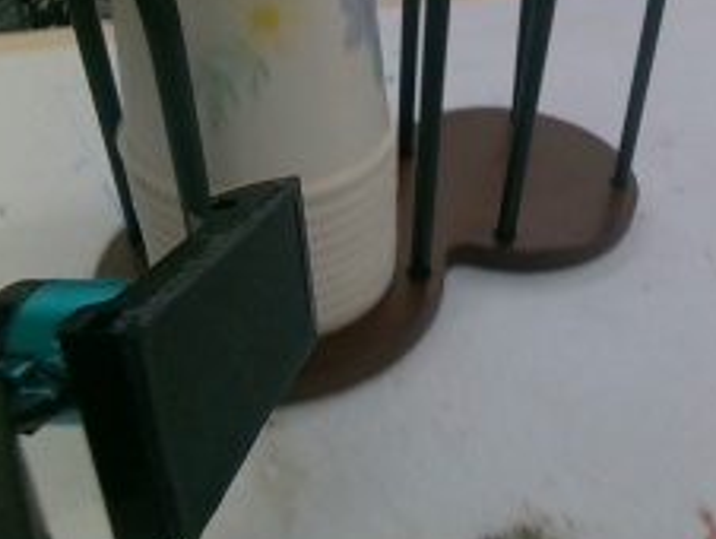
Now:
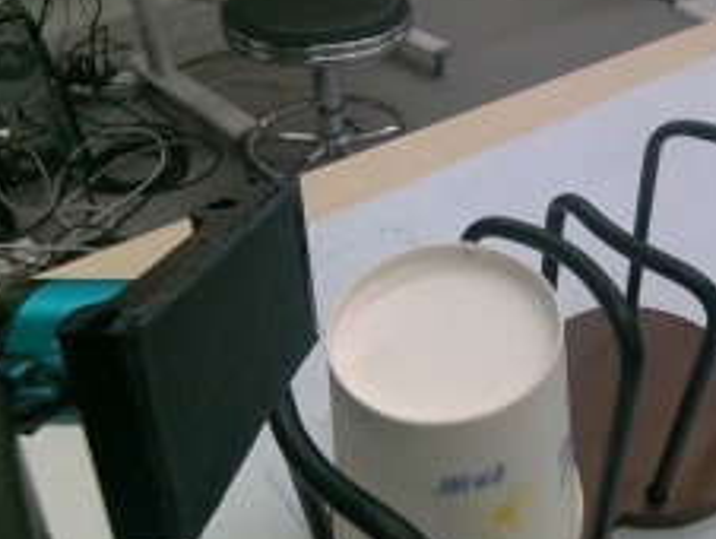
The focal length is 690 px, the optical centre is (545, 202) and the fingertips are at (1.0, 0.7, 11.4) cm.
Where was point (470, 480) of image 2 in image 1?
out of view
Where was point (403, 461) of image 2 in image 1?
out of view
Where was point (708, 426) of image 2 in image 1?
[574, 197]
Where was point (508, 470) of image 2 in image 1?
out of view
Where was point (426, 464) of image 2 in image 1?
out of view
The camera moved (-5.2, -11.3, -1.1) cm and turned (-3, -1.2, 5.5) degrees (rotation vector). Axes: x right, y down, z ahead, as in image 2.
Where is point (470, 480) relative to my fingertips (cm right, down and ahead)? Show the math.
Match in image 1: out of view, so can't triangulate
Depth by eye ≈ 14.5 cm
Right of the camera = (x - centre x) * depth / focal length = (470 - 545) * 14.5 / 690 = -1.6 cm
Down from the camera = (y - centre y) * depth / focal length = (480 - 202) * 14.5 / 690 = 5.8 cm
From the fingertips = (right, down, depth) - fingertips = (-1.6, 5.8, 14.5) - (1.0, 0.7, 11.4) = (-2.6, 5.1, 3.1) cm
Is that point where the fingertips would close? no
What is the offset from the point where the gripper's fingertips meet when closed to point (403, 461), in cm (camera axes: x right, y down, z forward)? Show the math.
Match in image 1: out of view, so can't triangulate
Depth by eye ≈ 14.1 cm
Right of the camera = (x - centre x) * depth / focal length = (403 - 545) * 14.1 / 690 = -2.9 cm
Down from the camera = (y - centre y) * depth / focal length = (461 - 202) * 14.1 / 690 = 5.3 cm
From the fingertips = (right, down, depth) - fingertips = (-2.9, 5.3, 14.1) - (1.0, 0.7, 11.4) = (-3.9, 4.6, 2.7) cm
Is that point where the fingertips would close? no
